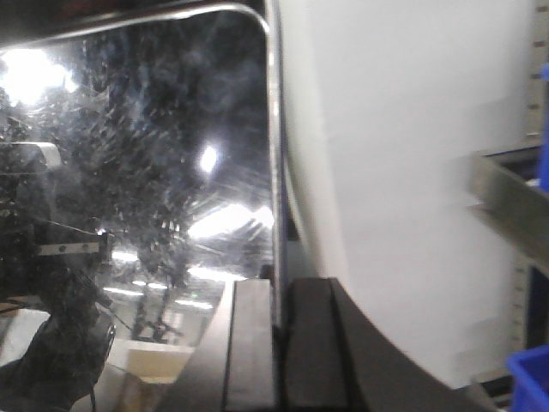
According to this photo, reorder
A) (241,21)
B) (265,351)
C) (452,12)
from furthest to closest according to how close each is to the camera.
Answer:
(452,12)
(241,21)
(265,351)

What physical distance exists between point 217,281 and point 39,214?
10.9 cm

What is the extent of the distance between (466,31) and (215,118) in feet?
2.19

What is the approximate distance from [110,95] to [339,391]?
18.7 cm

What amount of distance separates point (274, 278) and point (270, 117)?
0.04 m

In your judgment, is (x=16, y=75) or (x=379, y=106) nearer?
(x=16, y=75)

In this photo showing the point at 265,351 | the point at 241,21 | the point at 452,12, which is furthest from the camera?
the point at 452,12

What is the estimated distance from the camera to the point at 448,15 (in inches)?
27.56

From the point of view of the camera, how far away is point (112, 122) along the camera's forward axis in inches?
8.46

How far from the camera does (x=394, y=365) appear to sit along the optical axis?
0.07m

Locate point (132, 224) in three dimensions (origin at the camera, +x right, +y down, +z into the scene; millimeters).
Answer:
(-73, 16, 215)

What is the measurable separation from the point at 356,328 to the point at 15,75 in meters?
0.22

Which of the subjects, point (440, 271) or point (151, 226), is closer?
point (151, 226)

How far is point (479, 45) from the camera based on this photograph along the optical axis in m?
0.73

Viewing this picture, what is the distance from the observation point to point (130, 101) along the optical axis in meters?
0.21

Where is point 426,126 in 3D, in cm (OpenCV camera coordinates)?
(27.1, -11.9, 75.5)

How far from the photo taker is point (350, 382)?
7.4 cm

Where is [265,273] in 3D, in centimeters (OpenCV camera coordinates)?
(-0.3, 2.2, 11.6)

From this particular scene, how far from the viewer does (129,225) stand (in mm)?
216

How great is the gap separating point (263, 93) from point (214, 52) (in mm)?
31

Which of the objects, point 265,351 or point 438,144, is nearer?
point 265,351

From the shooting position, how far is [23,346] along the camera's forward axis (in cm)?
22.7

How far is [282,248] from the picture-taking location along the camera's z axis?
0.11 m
